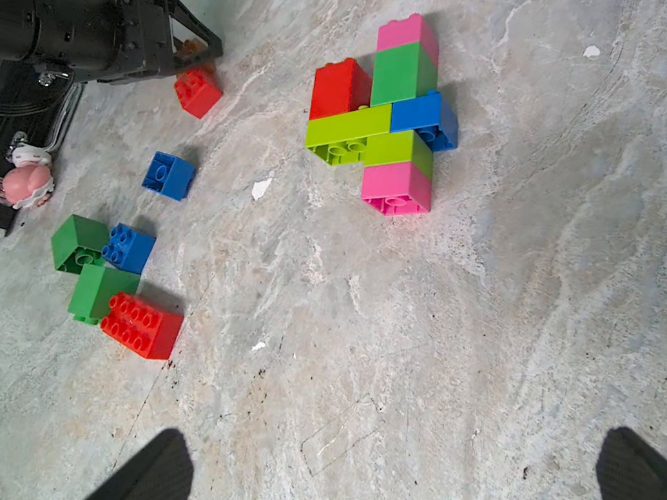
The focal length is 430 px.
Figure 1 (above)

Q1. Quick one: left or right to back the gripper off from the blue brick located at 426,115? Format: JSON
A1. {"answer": "left"}

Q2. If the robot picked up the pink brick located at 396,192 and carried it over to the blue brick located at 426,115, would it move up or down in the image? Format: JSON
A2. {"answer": "up"}

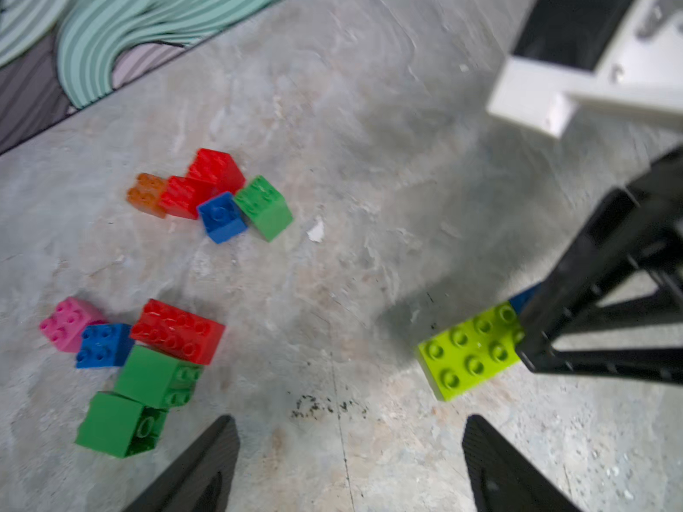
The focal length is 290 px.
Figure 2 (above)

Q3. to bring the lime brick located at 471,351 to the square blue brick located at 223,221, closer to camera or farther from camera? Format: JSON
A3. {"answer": "farther"}

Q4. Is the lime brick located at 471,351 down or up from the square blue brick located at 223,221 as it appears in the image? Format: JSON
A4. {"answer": "down"}

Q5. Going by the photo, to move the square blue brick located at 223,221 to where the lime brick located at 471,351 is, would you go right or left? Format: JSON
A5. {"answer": "right"}

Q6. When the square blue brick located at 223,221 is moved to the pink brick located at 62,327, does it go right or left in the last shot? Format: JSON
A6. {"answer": "left"}

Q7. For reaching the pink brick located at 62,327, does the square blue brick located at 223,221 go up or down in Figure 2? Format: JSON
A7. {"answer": "down"}

